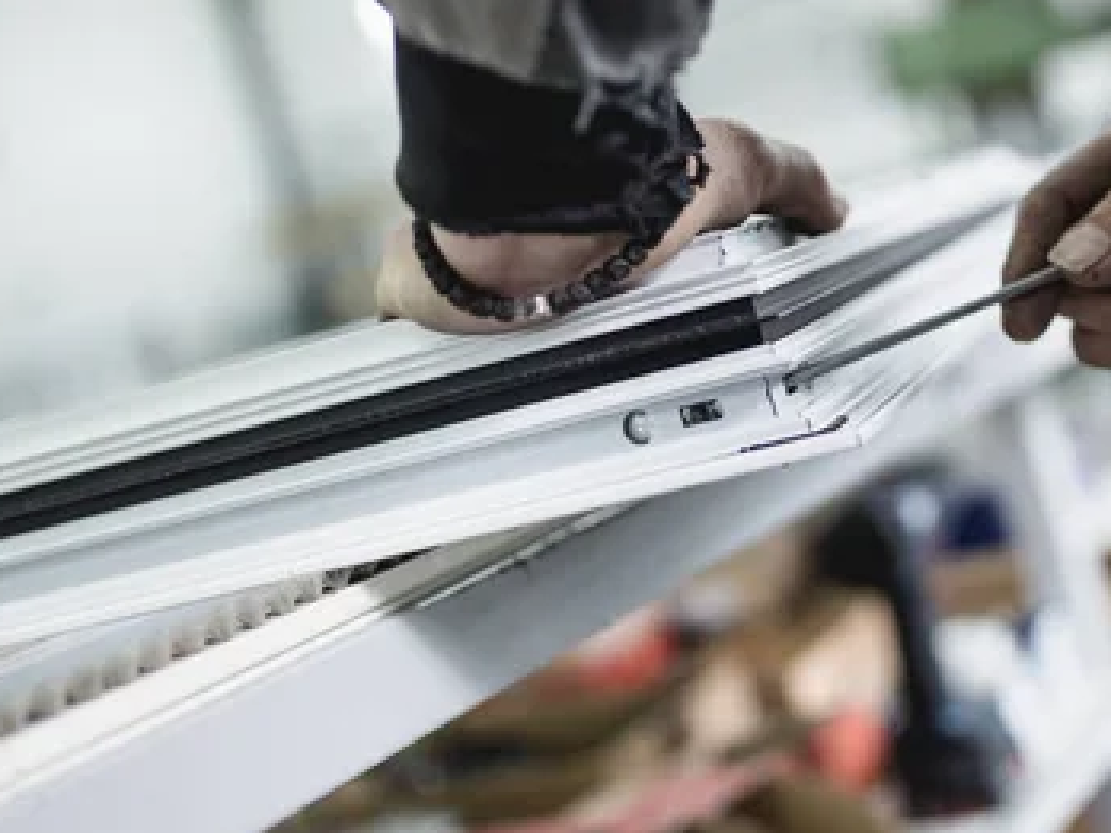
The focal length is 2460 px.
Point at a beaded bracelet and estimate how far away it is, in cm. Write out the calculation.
Pixel: (547, 298)
Opposite edges: (442, 295), (707, 180)
Size in pixels = sqrt((707 - 442)^2 + (295 - 180)^2) = 289 px
Physical size ≈ 7.5 cm
Distance from the camera = focal length * physical size / size in pixels = 2460 * 7.5 / 289 = 63.8 cm
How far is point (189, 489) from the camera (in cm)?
66.8
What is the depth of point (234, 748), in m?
0.623
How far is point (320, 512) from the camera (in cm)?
66.6
